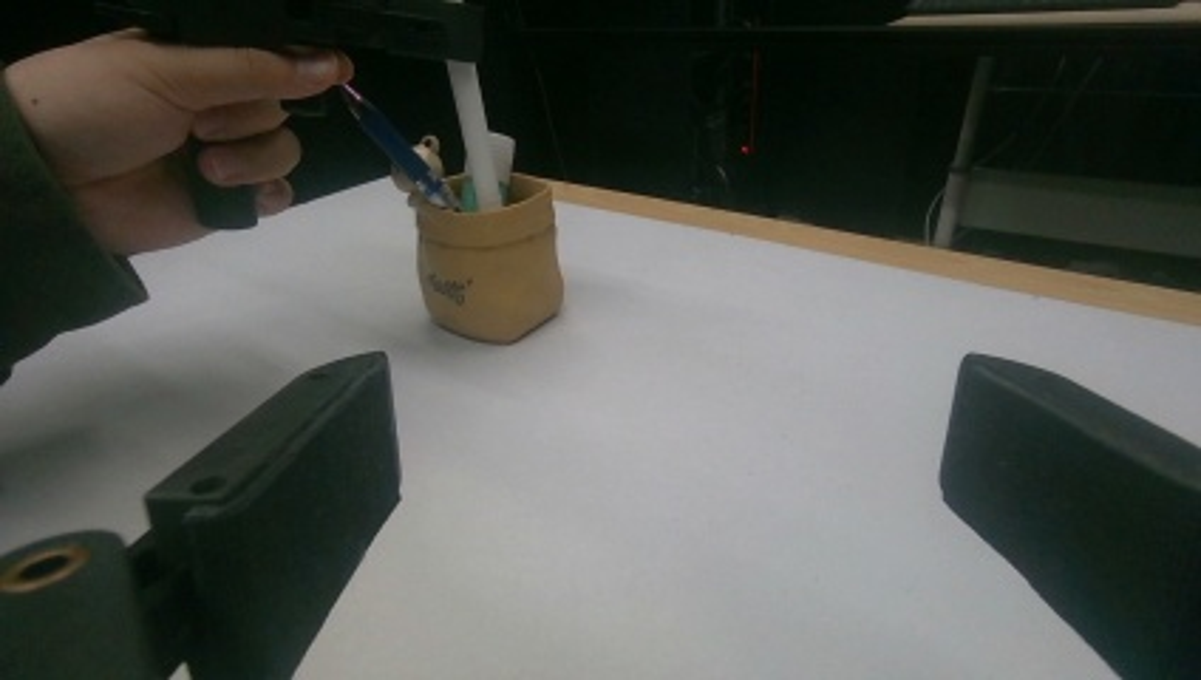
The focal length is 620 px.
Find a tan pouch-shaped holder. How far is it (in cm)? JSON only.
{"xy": [488, 273], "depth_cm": 32.4}
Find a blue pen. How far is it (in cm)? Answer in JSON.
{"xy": [386, 134], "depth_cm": 29.8}
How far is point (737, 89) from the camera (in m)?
2.061
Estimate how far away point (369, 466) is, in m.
0.082
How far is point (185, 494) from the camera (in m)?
0.056
